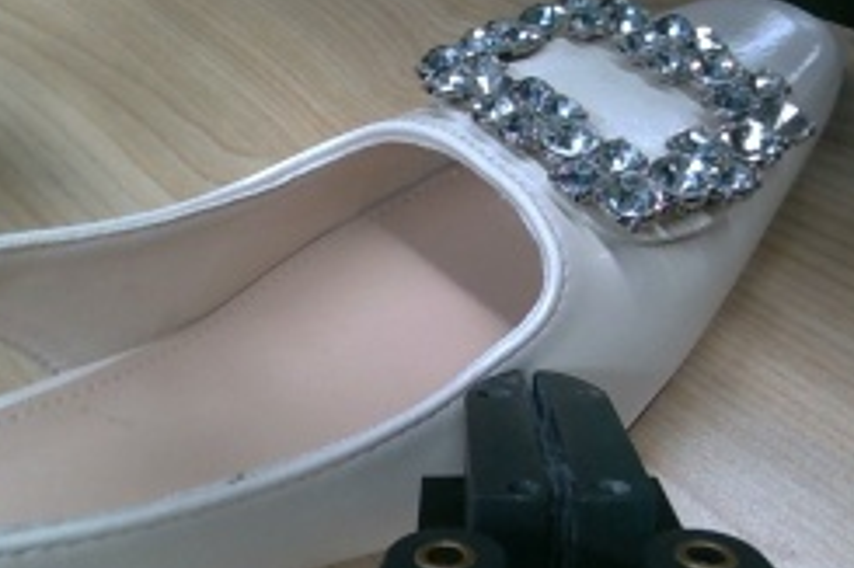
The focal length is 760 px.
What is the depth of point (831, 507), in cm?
11.9
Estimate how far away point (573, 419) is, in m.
0.090
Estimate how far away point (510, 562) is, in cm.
7.8
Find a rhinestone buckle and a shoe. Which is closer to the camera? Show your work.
Rhinestone buckle: pixel (646, 193), depth ≈ 10.9 cm
Shoe: pixel (263, 325), depth ≈ 15.2 cm
Compare the depths: 10.9 < 15.2
Closer to the camera: rhinestone buckle
